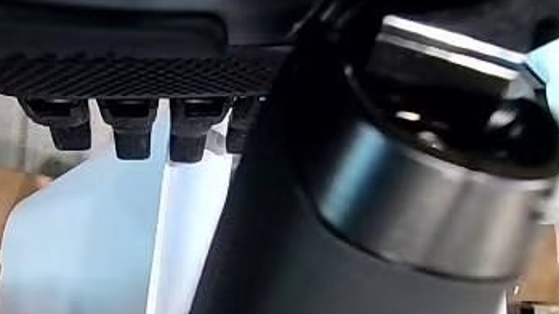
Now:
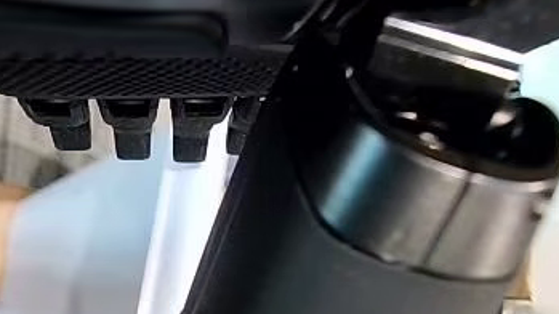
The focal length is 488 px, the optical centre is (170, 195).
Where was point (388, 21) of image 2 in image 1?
on the gripper
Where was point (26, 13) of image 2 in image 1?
on the gripper
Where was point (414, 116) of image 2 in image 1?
on the gripper
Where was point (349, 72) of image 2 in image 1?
on the gripper
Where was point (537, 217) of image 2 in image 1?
on the gripper
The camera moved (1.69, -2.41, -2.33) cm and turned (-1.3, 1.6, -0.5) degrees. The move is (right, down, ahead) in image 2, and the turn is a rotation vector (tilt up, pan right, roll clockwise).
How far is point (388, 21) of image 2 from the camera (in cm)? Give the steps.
Same point in image 1: it moves with the camera, so can't triangulate
Depth by eye ≈ 5.5 cm
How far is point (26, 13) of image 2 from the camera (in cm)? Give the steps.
Same point in image 1: it moves with the camera, so can't triangulate
Depth by eye ≈ 5.7 cm
